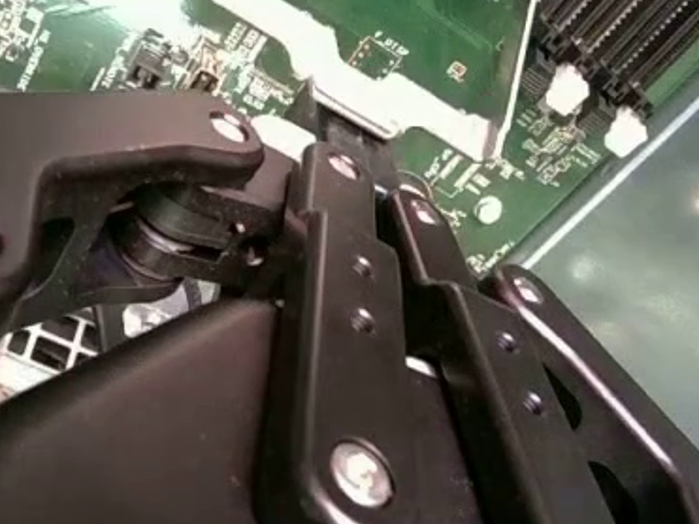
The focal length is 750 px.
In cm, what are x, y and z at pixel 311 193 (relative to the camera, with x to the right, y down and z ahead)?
(-0.6, -1.1, 11.9)

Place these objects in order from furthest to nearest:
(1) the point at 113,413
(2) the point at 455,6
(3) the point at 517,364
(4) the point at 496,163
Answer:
(4) the point at 496,163 → (2) the point at 455,6 → (3) the point at 517,364 → (1) the point at 113,413

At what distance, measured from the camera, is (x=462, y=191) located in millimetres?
213

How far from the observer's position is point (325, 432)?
7.1 centimetres

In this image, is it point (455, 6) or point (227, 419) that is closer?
point (227, 419)

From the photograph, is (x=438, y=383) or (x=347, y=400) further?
(x=438, y=383)

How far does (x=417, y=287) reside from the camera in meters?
0.12

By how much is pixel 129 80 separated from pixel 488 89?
9.1 cm

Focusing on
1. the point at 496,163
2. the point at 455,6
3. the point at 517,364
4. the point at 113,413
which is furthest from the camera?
the point at 496,163

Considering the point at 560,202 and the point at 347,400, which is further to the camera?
the point at 560,202

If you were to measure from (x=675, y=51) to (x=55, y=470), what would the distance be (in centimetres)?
18.0

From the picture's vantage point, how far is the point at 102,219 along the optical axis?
104mm

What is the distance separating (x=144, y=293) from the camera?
11.4 centimetres

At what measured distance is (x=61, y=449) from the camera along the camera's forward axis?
0.06 meters

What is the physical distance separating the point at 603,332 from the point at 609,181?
0.144ft

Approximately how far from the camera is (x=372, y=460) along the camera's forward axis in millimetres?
72

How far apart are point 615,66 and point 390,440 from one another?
14.4 centimetres

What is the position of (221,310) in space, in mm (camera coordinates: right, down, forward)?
(-16, 6, 91)

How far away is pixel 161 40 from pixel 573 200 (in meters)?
0.12

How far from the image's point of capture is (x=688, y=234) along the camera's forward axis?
0.18 meters

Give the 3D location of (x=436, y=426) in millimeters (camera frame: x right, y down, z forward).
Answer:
(11, 20, 93)

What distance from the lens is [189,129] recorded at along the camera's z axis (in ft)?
0.37
